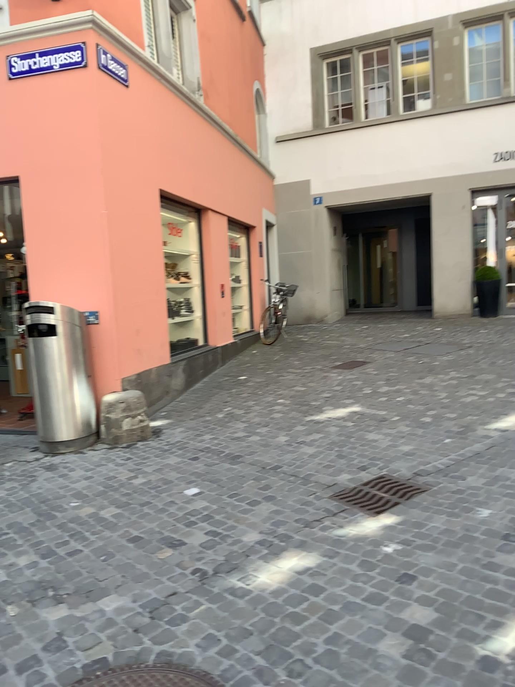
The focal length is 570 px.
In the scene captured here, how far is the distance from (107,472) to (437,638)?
278cm

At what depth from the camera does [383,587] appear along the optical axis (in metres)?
2.40

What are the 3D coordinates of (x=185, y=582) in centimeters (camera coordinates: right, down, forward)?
(-33, 108, 257)

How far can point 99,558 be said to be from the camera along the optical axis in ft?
9.43

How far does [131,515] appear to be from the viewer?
3.39 m

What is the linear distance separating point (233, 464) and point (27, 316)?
2162mm

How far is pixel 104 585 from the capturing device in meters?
2.61

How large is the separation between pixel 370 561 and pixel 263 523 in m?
0.70

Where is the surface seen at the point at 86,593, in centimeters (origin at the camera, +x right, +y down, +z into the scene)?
(-77, 112, 255)

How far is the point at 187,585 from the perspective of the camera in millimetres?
2549

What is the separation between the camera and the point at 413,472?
3.72 meters

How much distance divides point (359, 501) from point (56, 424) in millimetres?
2785

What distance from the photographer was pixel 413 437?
4398 millimetres

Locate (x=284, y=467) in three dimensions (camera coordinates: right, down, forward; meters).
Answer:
(0.18, 0.88, 4.04)

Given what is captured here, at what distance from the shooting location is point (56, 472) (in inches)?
169

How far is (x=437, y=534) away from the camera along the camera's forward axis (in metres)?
2.85
